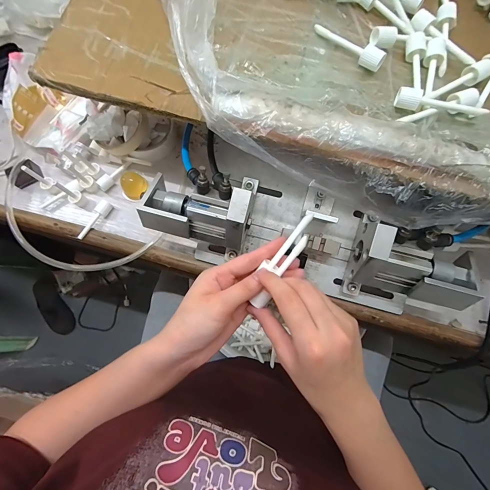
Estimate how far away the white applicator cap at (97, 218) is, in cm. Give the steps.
Endpoints: (108, 201), (79, 240)
True size ≈ 6.9 cm
Size in the image = √((108 − 79)² + (240 − 201)²) = 49 px
Focal length ≈ 280 px
Distance from the camera = focal length × true size ÷ size in the image = 280 × 6.9 ÷ 49 = 39.4 cm
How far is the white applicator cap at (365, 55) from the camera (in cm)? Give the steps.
Endpoints: (314, 27), (382, 63)
True size ≈ 8.0 cm
Size in the image = √((382 − 314)² + (63 − 27)²) = 77 px
Distance from the camera = focal length × true size ÷ size in the image = 280 × 8.0 ÷ 77 = 29.1 cm
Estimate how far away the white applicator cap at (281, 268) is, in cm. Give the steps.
Endpoints: (311, 213), (250, 304)
True size ≈ 10.5 cm
Size in the image = √((311 − 250)² + (304 − 213)²) = 110 px
Distance from the camera = focal length × true size ÷ size in the image = 280 × 10.5 ÷ 110 = 26.7 cm
